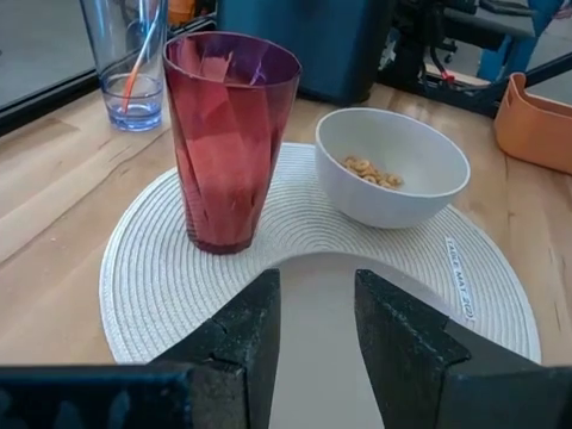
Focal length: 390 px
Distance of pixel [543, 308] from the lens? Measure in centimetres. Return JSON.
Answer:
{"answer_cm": 34.6}
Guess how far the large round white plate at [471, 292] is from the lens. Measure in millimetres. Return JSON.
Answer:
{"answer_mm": 343}
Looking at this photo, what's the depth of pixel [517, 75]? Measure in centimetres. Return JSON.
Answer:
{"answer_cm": 58.9}
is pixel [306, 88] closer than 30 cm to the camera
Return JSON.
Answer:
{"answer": false}
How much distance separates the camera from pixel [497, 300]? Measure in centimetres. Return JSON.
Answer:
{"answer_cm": 34.1}
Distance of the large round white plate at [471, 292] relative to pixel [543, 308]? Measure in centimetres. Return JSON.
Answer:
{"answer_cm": 6.9}
